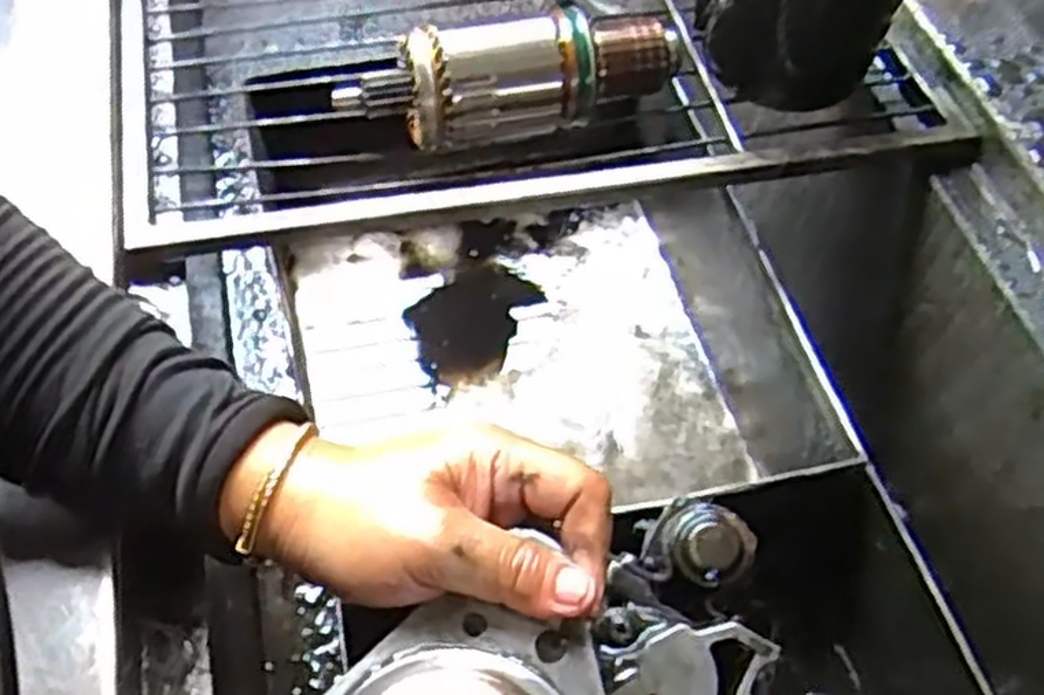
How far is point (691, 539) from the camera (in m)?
0.361
